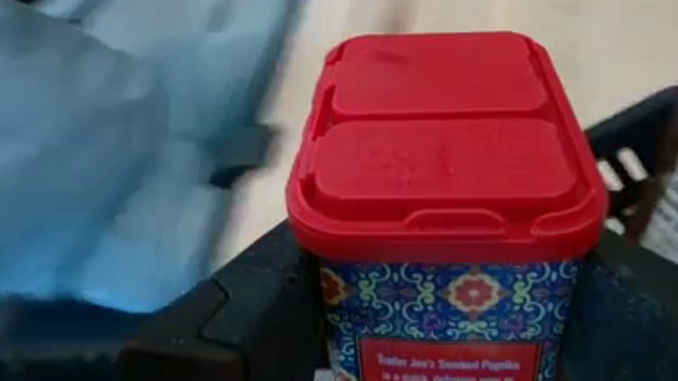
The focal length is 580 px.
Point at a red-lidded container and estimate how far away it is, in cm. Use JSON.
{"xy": [450, 198], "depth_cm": 7.9}
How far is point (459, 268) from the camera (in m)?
0.08
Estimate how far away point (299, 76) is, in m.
0.33
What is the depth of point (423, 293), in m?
0.08
